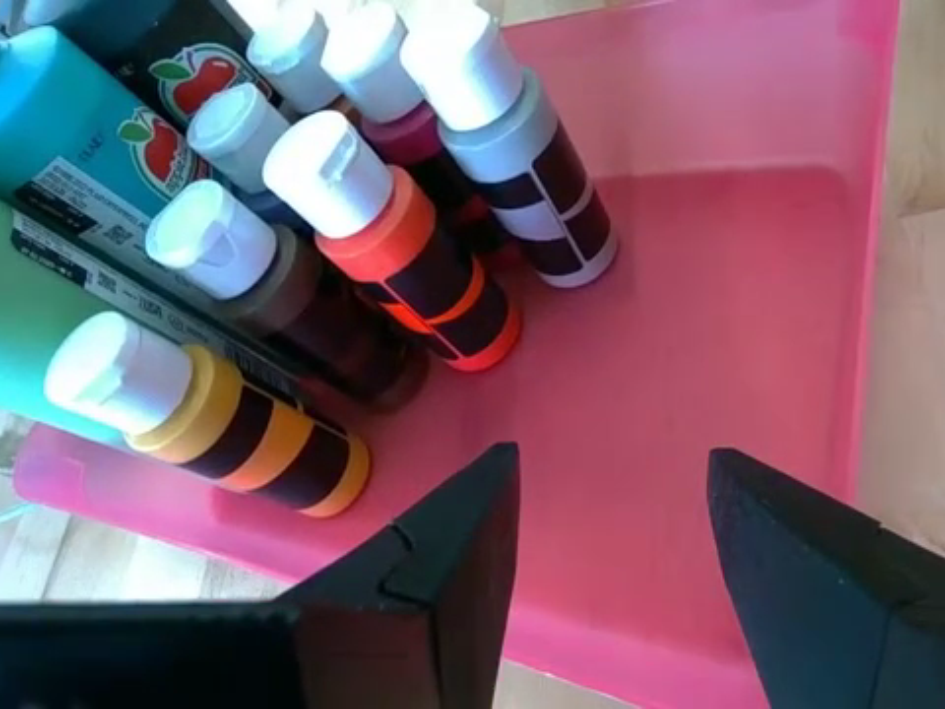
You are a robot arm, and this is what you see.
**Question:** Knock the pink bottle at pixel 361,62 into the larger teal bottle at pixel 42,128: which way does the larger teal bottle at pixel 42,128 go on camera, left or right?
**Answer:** Left

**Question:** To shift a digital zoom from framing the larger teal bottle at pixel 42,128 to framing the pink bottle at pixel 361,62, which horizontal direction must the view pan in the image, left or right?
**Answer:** Right

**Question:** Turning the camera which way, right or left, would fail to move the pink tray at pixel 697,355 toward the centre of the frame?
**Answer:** Left

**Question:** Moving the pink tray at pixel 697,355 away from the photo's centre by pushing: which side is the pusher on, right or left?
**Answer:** Left

